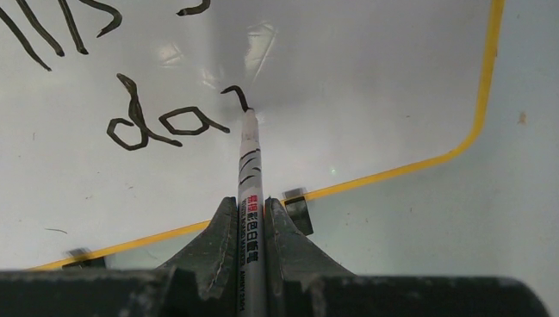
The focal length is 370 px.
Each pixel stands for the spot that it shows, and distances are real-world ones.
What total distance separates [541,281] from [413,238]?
83 millimetres

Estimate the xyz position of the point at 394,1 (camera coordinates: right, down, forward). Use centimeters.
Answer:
(5.1, -7.0, 16.8)

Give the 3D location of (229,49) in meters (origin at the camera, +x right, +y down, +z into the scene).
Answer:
(-0.023, -0.050, 0.169)

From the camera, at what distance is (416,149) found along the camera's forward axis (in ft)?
0.749

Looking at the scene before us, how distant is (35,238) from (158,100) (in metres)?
0.131

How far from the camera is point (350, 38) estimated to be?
176 mm

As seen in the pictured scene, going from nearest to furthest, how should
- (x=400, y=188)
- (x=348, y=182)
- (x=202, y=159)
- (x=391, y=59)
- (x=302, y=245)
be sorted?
(x=302, y=245) < (x=391, y=59) < (x=202, y=159) < (x=348, y=182) < (x=400, y=188)

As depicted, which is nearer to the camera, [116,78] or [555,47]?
[116,78]

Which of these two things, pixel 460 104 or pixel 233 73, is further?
pixel 460 104

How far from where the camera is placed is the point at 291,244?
0.094 m

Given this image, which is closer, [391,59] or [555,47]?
[391,59]

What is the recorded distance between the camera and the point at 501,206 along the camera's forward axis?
25.3 centimetres

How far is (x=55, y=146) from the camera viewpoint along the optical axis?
18.5cm

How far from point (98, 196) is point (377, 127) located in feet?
0.546

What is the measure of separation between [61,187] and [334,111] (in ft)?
0.521

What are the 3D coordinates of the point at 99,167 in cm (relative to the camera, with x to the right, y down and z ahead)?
(-10.0, 0.5, 19.8)

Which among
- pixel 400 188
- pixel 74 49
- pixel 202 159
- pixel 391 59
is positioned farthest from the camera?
pixel 400 188

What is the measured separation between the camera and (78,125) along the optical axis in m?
0.180

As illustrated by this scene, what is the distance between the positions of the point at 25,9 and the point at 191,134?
0.090m

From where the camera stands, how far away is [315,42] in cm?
17.5

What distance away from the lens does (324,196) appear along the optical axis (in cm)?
25.9

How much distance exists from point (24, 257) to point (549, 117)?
1.187ft

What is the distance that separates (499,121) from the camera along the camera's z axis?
25.9 centimetres
